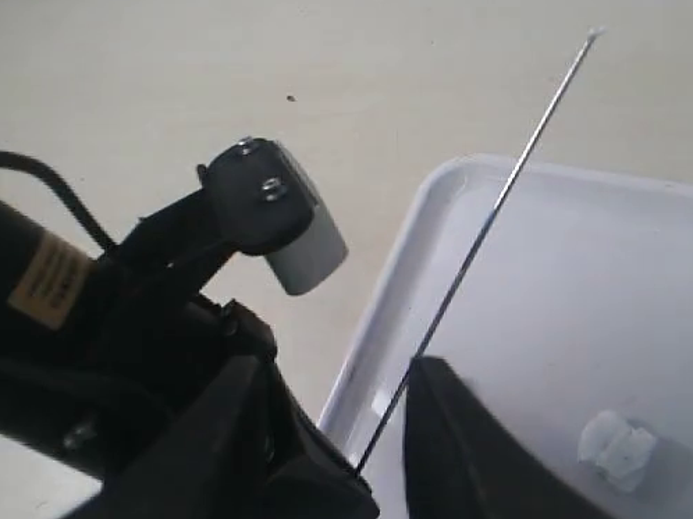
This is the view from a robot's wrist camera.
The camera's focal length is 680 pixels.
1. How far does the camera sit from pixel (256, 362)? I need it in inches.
4.4 in
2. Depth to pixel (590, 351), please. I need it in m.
0.314 m
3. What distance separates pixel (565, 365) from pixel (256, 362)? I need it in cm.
23.7 cm
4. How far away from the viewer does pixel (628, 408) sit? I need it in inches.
11.7 in
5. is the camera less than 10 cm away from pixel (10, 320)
nope
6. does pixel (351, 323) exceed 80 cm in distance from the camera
nope
